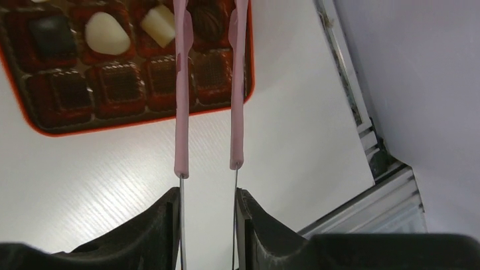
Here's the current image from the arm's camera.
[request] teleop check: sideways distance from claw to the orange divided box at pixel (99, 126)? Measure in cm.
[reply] left 9.1 centimeters
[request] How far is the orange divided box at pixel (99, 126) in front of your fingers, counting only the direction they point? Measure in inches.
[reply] approx. 3.4 inches
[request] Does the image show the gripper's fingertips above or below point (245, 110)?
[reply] below
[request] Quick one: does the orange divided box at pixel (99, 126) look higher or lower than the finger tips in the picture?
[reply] higher
